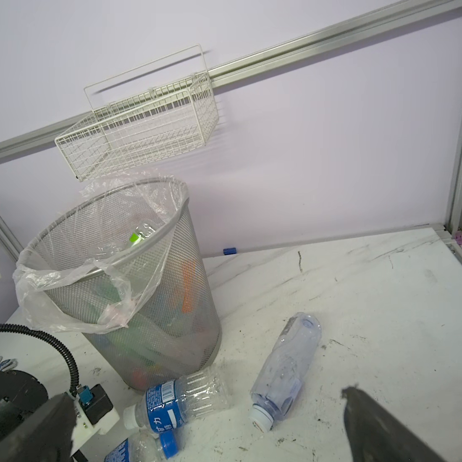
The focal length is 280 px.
Query: Two claims: the white cap at (131, 418) is to the left of the pale bluish bottle at (287, 366), or the white cap at (131, 418) is to the right of the pale bluish bottle at (287, 366), from the camera's view. Which direction appears in the true claim: right or left?
Options: right | left
Result: left
Query: Tallying items from right to left across the image, does the pale bluish bottle at (287, 366) get tallied before the white cap at (131, 418)?
Options: yes | no
Result: yes
Query: Should the camera pan left to bring the bin at (156, 305) to the centre of the shot?
Options: no | yes
Result: yes
